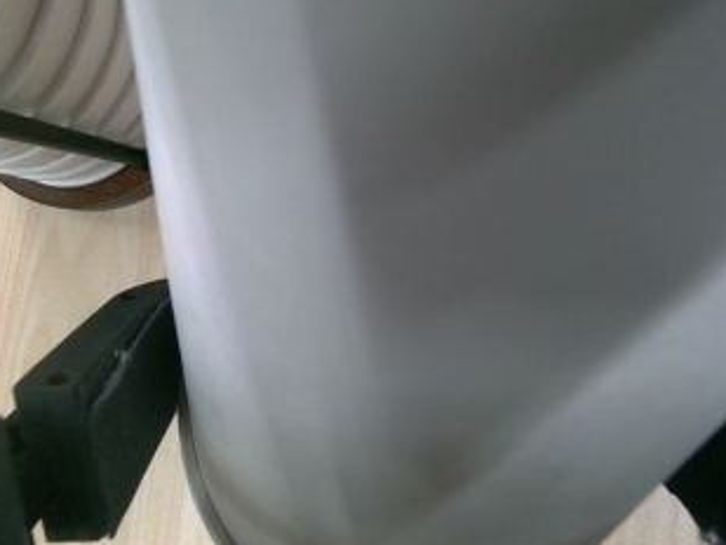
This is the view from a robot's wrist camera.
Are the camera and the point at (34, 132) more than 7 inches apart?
No

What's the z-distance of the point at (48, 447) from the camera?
2.4 inches

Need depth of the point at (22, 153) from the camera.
5.5 inches

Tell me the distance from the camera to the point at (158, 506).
7.7 inches

